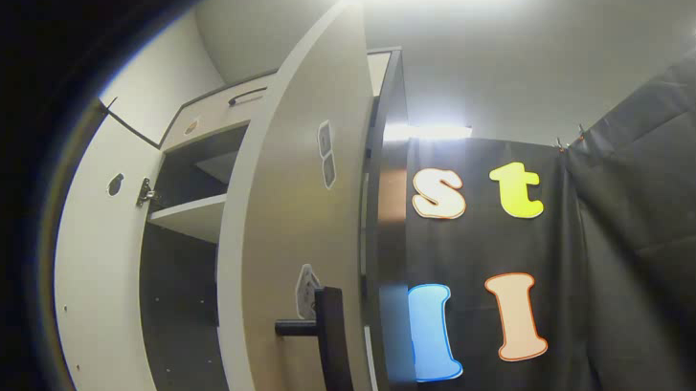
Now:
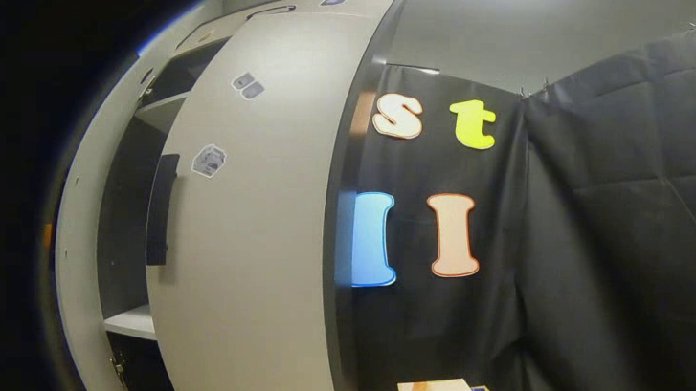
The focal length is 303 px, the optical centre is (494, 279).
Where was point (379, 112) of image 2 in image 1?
[417, 193]
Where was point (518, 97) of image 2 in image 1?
[556, 151]
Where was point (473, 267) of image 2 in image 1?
[541, 347]
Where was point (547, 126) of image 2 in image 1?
[593, 180]
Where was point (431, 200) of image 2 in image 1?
[488, 283]
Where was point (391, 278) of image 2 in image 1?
[457, 371]
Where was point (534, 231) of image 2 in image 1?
[601, 299]
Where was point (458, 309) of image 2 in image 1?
out of view
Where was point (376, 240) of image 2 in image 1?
[437, 334]
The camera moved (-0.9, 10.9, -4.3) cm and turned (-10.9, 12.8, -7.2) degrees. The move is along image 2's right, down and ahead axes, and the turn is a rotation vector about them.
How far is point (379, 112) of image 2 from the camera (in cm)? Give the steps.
Match in image 1: (417, 193)
Lens distortion: too large to triangulate
Estimated depth ≈ 80.3 cm
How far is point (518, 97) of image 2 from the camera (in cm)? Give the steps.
Match in image 1: (556, 151)
Lens distortion: too large to triangulate
Estimated depth ≈ 113.3 cm
